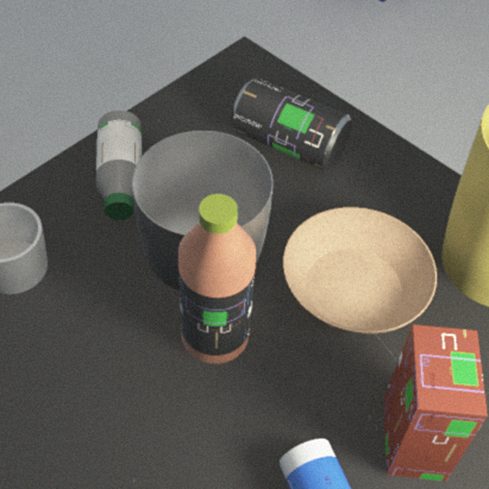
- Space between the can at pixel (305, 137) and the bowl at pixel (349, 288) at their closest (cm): 7.4
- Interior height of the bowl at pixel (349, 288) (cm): 3.6
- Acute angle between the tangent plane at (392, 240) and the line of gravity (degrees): 37
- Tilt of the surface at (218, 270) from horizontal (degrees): 63
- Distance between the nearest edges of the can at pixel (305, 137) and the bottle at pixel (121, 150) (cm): 10.2
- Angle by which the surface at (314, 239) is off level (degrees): 52
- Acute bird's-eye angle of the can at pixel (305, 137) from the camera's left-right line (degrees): 30
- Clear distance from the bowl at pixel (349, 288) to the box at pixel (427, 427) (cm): 4.4
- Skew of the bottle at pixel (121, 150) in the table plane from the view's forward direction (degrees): 8
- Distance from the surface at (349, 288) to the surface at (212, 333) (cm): 16.4
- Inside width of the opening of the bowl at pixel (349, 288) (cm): 14.3
